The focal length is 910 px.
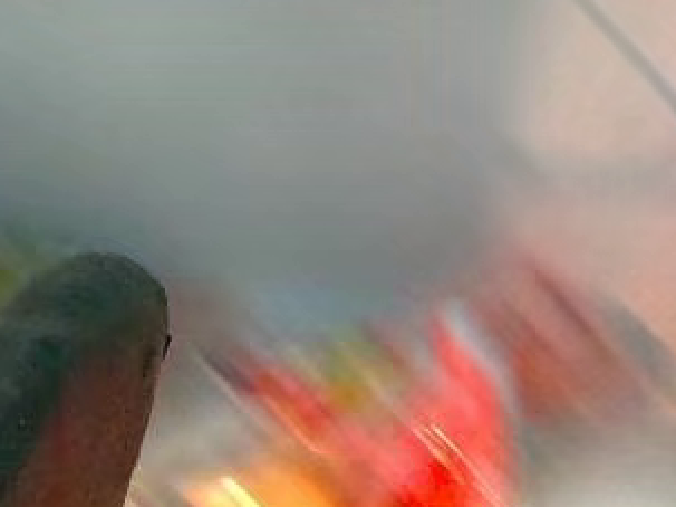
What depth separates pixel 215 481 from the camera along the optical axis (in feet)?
0.567

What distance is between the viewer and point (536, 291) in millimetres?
264

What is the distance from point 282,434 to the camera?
0.183m

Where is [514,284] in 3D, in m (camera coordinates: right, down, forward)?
(0.053, 0.010, 0.268)

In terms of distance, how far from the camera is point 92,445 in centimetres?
7.8

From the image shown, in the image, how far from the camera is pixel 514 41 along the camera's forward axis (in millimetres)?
247

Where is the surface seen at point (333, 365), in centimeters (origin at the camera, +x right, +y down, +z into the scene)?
(-0.1, 2.5, 20.7)

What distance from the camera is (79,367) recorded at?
7.5cm

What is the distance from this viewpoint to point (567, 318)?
0.843 ft

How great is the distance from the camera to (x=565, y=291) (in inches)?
10.39

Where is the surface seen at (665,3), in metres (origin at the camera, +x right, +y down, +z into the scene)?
(0.086, -0.065, 0.228)

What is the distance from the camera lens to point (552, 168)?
0.854ft
